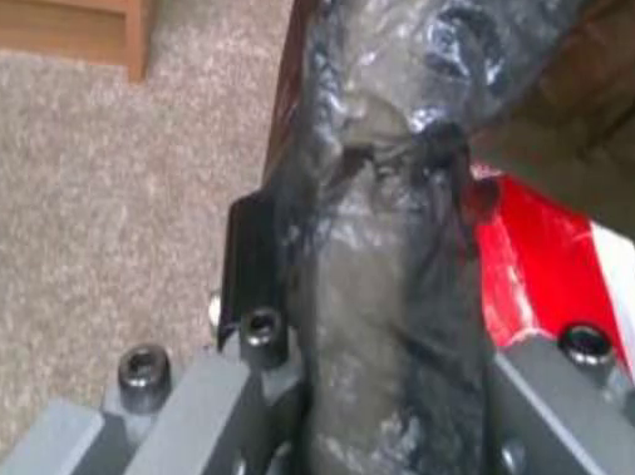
less depth (the point at (40, 238) vs the point at (264, 68)): point at (40, 238)
direct distance the point at (40, 238)–the point at (202, 113) (cm): 15
the point at (39, 113) distance to camera (cm): 49
distance camera to the point at (122, 212) (cm): 47
the point at (202, 113) range from camera (cm): 52
the point at (24, 92) z distance from camera (cm): 49
